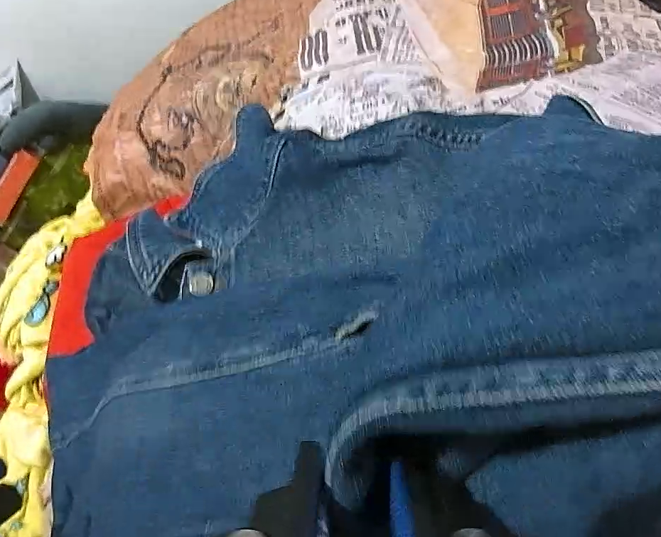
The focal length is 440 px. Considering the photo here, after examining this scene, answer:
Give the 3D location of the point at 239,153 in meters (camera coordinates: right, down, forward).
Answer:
(-0.065, -0.084, 0.306)

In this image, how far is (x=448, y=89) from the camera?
0.958 feet

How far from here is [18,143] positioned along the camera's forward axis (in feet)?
4.140

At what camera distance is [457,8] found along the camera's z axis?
0.386 m

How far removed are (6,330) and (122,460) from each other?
1.808 ft

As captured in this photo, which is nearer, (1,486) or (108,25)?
(1,486)

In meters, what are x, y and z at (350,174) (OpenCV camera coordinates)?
(0.011, -0.054, 0.247)

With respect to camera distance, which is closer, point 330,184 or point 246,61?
point 330,184

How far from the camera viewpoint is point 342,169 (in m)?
0.251

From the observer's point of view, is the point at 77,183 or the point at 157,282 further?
the point at 77,183

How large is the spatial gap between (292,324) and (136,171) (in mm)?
489

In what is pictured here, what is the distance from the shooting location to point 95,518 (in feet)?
0.679

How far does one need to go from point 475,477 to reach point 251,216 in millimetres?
219

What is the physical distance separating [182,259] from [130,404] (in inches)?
4.16

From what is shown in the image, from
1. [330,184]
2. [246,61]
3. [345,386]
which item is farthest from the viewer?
[246,61]

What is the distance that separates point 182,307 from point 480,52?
1.055 ft

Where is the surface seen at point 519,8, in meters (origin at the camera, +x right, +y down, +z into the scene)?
(0.179, -0.268, 0.351)

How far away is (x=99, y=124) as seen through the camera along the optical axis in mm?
642

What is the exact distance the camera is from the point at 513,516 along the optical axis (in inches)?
3.99

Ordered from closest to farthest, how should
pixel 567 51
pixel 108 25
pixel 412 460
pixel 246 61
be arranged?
pixel 412 460 < pixel 567 51 < pixel 246 61 < pixel 108 25

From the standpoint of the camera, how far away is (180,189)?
57.8 cm

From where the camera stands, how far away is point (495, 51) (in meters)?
0.331

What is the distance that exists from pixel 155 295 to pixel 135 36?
4.791 ft
